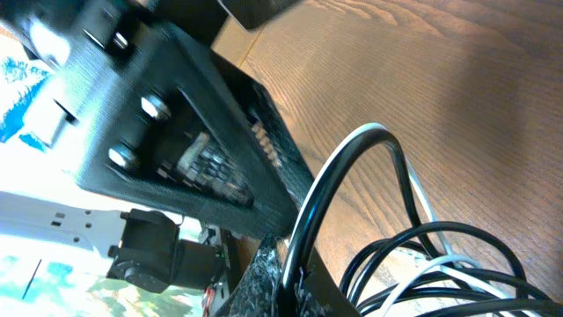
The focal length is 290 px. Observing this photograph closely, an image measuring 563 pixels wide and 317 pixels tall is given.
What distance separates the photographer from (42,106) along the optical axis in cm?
9.7

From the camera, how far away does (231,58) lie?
2.749 feet

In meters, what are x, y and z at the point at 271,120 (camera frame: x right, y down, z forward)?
(-0.004, -0.021, 0.163)

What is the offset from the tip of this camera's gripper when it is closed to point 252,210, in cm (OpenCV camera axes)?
(-0.9, -1.6, 0.6)

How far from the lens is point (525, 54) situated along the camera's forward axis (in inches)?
8.44

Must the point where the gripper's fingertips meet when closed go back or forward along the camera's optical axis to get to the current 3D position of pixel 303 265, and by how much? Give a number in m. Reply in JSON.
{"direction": "back", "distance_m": 0.026}

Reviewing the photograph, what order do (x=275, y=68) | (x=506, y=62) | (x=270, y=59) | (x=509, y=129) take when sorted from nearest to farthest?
(x=509, y=129), (x=506, y=62), (x=275, y=68), (x=270, y=59)

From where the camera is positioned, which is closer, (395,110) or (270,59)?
(395,110)

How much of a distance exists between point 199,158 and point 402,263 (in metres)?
0.202

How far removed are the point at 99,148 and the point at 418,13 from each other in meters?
0.356

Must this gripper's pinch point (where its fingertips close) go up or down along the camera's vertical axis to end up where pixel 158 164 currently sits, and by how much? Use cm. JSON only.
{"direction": "up", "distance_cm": 3.2}

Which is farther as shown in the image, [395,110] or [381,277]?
[395,110]

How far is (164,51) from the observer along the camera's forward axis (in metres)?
0.090

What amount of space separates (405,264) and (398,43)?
0.804ft

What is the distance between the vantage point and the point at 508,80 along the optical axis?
21.7 centimetres

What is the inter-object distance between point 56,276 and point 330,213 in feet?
4.413

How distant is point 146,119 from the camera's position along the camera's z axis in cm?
9.3

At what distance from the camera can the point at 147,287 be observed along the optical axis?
13.95 inches

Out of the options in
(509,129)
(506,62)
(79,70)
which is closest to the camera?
(79,70)

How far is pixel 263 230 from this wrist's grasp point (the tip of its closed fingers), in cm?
1.2

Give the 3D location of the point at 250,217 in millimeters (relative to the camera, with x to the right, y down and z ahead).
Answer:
(-10, 21, 101)

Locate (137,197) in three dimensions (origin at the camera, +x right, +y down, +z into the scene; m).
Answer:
(-0.049, 0.014, 0.099)

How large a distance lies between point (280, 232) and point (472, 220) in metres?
0.170

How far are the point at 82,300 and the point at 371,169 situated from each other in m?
1.451

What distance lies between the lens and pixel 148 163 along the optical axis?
0.100m

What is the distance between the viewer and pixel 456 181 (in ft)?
0.720

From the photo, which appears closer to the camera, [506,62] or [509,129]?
[509,129]
